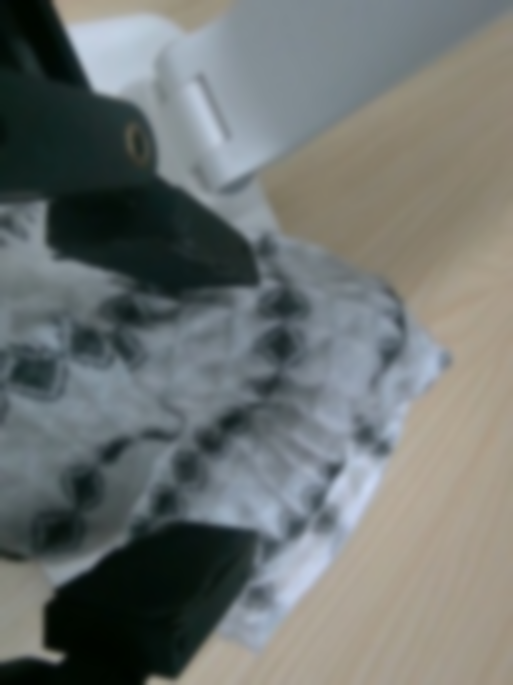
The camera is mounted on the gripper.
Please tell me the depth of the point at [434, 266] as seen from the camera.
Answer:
247 mm
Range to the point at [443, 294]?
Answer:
249 mm
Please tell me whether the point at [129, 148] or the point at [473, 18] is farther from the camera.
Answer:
the point at [473, 18]
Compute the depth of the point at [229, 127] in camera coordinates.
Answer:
129 mm
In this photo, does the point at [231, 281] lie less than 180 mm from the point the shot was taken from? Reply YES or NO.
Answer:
YES
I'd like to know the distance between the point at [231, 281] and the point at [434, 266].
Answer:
186 mm
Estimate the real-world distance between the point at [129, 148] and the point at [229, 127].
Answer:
74 mm
